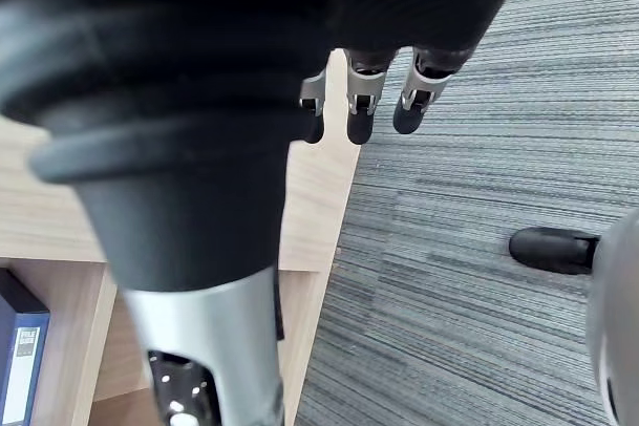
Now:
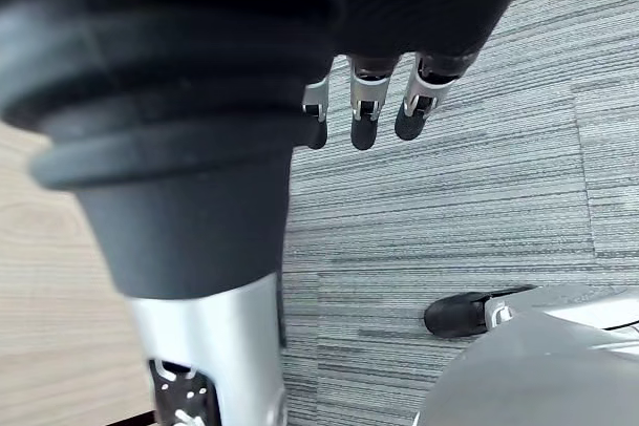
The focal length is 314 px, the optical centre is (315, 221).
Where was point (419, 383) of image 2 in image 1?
[481, 315]
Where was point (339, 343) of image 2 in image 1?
[405, 262]
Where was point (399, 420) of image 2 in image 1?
[450, 343]
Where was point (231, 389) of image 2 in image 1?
moved
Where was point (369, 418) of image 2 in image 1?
[420, 334]
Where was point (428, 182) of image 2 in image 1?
[555, 107]
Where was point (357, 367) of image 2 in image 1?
[418, 287]
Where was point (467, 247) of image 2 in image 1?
[581, 188]
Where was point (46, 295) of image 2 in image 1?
hidden
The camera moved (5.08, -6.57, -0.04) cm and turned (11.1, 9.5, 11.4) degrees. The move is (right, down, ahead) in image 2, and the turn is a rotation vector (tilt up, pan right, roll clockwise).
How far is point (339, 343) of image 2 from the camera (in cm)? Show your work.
Same point in image 1: (405, 262)
Lens distortion: small
Corrected for the turn = (405, 262) rotated by (-11.1, -9.5, -11.4) degrees = (366, 309)
Disparity in y = 309 - 343 = -34 px
Pixels from centre = 309 - 221 = 88 px
Depth = (focal length * move down - pixels from centre * move ahead) / disparity = (314 * (-6.57) - 88 * (-0.04)) / (-34) = (-2062.98 - (-3.52)) / (-34) = -2059.46 / (-34) = 60.6 cm
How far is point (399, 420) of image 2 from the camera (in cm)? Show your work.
Same point in image 1: (450, 343)
Lens distortion: small
Corrected for the turn = (450, 343) rotated by (-11.1, -9.5, -11.4) degrees = (429, 382)
Disparity in y = 382 - 420 = -38 px
Pixels from centre = 382 - 221 = 161 px
Depth = (focal length * move down - pixels from centre * move ahead) / disparity = (314 * (-6.57) - 161 * (-0.04)) / (-38) = (-2062.98 - (-6.44)) / (-38) = -2056.54 / (-38) = 54.1 cm
